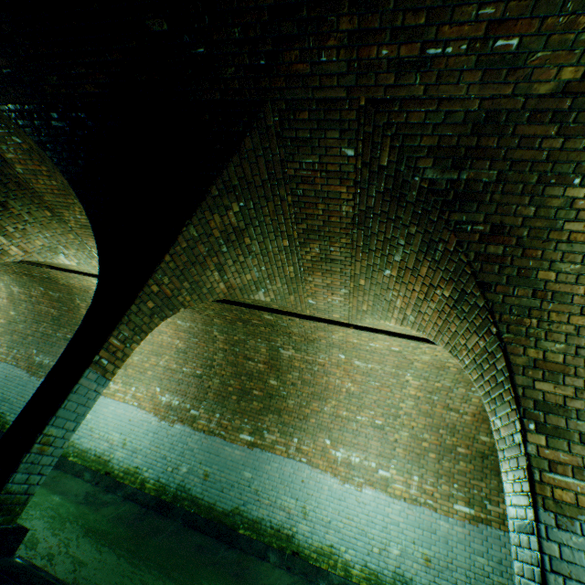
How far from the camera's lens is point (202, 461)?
24.0 ft

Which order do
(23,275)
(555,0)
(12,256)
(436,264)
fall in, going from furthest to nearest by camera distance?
1. (23,275)
2. (12,256)
3. (436,264)
4. (555,0)

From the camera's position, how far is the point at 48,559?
12.8ft

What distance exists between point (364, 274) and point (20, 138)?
5.57 metres

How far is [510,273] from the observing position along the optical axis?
9.26 feet

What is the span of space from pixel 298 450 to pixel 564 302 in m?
6.27

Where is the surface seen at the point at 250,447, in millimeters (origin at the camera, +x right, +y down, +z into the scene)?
(-1041, 3880, 7324)

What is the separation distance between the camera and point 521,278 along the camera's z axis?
2801 mm

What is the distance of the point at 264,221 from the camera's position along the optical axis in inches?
163

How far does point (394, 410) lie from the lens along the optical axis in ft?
22.8

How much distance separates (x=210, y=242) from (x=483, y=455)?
722 centimetres

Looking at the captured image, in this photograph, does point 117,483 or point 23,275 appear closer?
point 117,483

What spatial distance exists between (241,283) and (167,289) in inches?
49.5

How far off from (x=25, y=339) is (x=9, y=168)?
25.1 ft

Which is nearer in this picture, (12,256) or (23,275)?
(12,256)

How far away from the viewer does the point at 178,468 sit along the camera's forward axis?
7281mm

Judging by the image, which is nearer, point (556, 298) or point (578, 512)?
point (578, 512)

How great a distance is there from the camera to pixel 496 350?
9.47 ft

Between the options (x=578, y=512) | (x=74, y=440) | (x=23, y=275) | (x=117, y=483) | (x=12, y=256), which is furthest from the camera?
(x=23, y=275)

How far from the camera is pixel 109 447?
7.79 m

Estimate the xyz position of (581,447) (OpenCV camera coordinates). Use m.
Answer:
(2.37, 1.27, 2.40)

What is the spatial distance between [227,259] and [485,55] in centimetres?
362

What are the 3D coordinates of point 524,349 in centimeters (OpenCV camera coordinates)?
(218, 54, 275)
